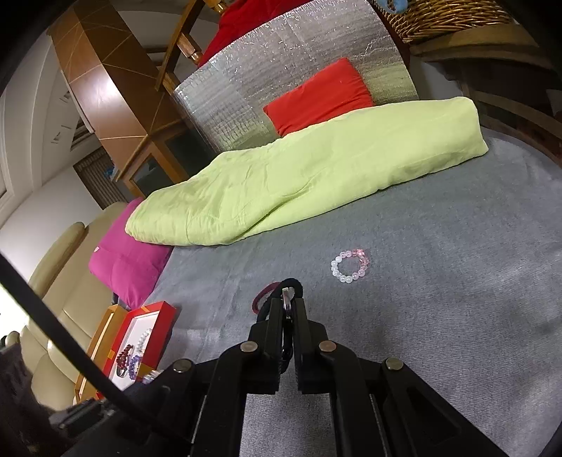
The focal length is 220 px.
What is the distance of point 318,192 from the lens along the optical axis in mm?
347

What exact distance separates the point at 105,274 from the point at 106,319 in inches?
6.48

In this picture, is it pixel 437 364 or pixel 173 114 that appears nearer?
pixel 437 364

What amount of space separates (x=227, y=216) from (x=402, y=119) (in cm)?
37.6

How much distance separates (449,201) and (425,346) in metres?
0.190

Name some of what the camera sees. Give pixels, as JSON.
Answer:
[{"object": "black cord bracelet", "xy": [288, 283]}]

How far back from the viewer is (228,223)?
0.423 meters

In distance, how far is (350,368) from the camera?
2.58 inches

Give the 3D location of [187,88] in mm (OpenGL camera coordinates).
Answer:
(-461, 754, -738)

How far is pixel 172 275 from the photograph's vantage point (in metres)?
0.499

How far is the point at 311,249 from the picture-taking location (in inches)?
11.81

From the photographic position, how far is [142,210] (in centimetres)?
52.5

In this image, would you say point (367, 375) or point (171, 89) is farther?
point (171, 89)

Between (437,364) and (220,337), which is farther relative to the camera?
(220,337)

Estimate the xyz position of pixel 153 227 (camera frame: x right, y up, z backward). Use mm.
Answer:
(-343, 52, -487)

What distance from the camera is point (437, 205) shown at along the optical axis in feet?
0.734

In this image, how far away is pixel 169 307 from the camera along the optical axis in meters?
0.347

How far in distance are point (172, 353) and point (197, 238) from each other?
10.12 inches
